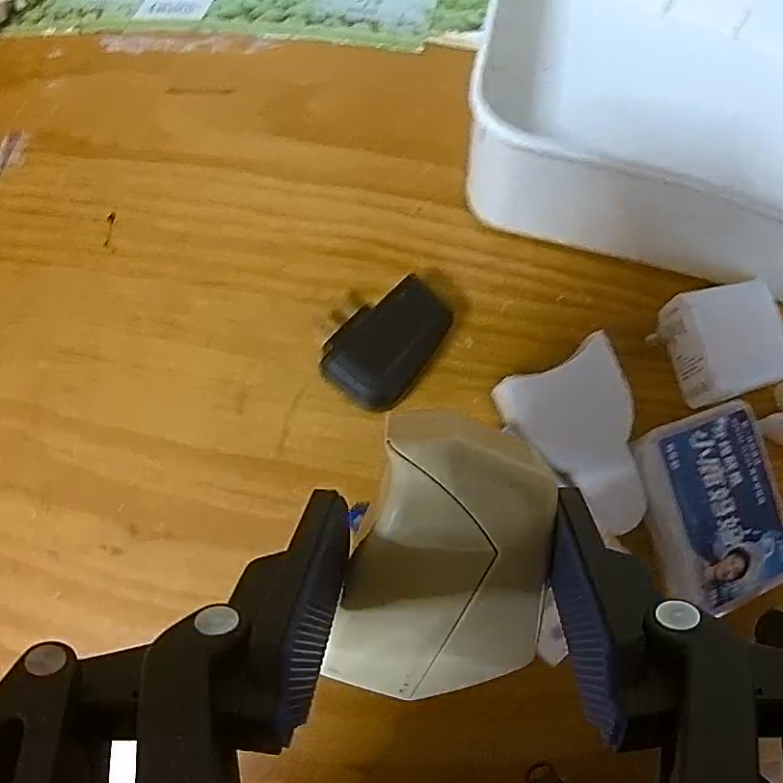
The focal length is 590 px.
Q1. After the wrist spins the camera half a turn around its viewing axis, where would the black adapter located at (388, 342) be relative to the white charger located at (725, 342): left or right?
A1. right

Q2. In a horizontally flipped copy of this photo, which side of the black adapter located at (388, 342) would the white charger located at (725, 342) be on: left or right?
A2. left

